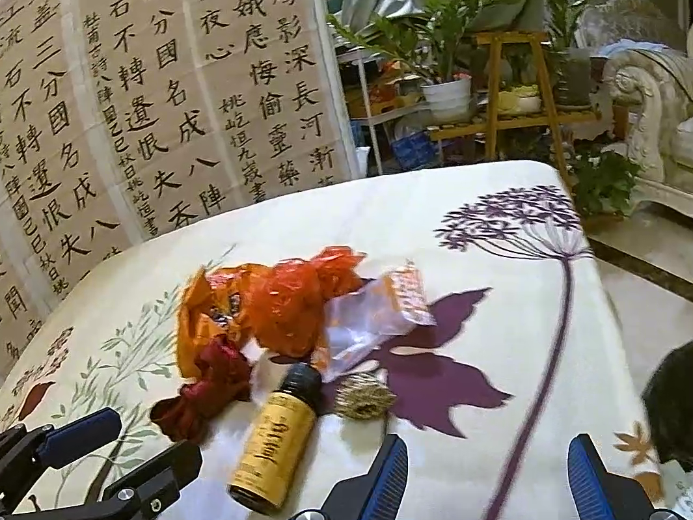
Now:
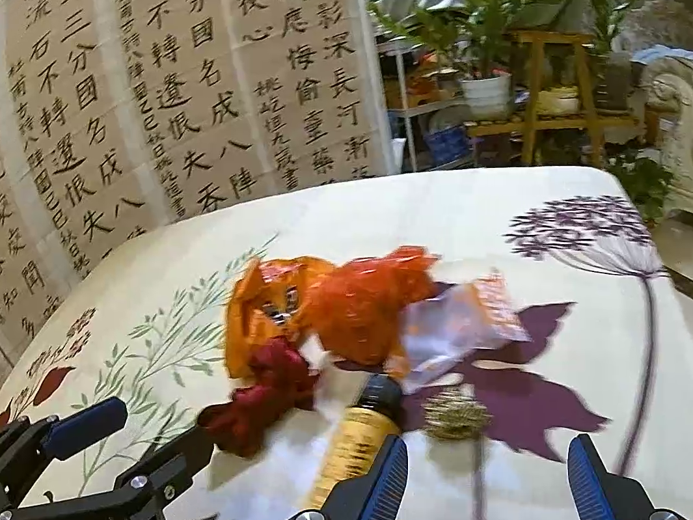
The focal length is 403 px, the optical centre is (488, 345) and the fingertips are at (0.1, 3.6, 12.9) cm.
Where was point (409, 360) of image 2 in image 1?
[331, 350]
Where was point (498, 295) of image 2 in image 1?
[411, 284]
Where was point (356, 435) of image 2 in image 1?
[273, 416]
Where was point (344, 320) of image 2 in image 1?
[271, 317]
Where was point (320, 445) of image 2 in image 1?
[249, 429]
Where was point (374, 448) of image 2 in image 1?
[286, 427]
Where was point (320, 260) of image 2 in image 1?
[261, 266]
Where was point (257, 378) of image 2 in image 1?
[202, 375]
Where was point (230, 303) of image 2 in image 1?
[180, 309]
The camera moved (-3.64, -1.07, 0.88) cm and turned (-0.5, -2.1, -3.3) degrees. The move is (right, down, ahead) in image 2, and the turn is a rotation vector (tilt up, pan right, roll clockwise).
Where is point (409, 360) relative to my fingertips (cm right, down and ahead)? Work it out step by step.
Same point in image 1: (331, 350)
Lens distortion: too large to triangulate
Depth by eye ≈ 19.2 cm
Right of the camera = (x - centre x) · depth / focal length = (409 - 488) · 19.2 / 403 = -3.8 cm
Down from the camera = (y - centre y) · depth / focal length = (360 - 345) · 19.2 / 403 = 0.7 cm
Offset = (right, down, depth) - fingertips = (-3.8, 0.7, 19.2) - (0.1, 3.6, 12.9) = (-3.9, -2.9, 6.3) cm
Between the fingers? no
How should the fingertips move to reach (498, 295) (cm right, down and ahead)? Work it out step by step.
Same point in image 1: (411, 284)
Lens distortion: small
Corrected for the turn = (411, 284) rotated by (0.5, 2.1, 3.3) degrees = (430, 277)
Parallax in x = 430 - 498 = -68 px
Pixels from centre = 430 - 488 = -58 px
Depth = (focal length · move right - pixels from centre · move ahead) / parallax = (403 · (-3.64) - (-58) · 0.88) / (-68) = (-1466.92 - (-51.04)) / (-68) = -1415.88 / (-68) = 20.8 cm
Right of the camera = (x - centre x) · depth / focal length = (498 - 488) · 20.8 / 403 = 0.5 cm
Down from the camera = (y - centre y) · depth / focal length = (295 - 345) · 20.8 / 403 = -2.6 cm
Offset = (right, down, depth) - fingertips = (0.5, -2.6, 20.8) - (0.1, 3.6, 12.9) = (0.4, -6.2, 7.9) cm
Between the fingers? no
